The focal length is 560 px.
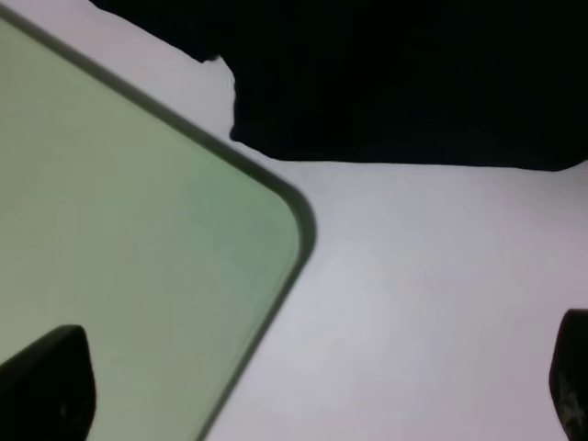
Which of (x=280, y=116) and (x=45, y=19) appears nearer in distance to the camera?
(x=280, y=116)

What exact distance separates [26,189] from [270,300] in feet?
0.734

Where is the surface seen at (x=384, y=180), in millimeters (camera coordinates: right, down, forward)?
(56, -23, 342)

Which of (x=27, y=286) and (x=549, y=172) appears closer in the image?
(x=549, y=172)

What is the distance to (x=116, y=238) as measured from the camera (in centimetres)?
41.9

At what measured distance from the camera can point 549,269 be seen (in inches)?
12.28

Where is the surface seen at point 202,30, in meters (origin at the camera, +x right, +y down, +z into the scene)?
(-0.060, -0.124, 0.373)

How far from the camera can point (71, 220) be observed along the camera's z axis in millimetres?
433

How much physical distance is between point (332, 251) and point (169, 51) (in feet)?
0.586

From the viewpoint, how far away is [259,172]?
372 millimetres

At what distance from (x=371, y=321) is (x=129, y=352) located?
0.190 meters

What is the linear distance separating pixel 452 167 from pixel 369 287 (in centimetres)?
8.9

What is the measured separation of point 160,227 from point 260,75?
134 millimetres

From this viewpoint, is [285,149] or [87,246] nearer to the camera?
[285,149]

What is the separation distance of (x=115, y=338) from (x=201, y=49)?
22.3cm

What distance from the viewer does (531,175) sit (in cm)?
31.2

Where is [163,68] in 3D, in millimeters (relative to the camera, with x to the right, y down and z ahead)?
(-90, -104, 393)

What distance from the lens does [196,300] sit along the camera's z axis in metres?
0.398

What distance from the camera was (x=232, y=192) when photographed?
1.244ft

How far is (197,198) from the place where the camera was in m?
0.391

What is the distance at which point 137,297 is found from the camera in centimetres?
41.6
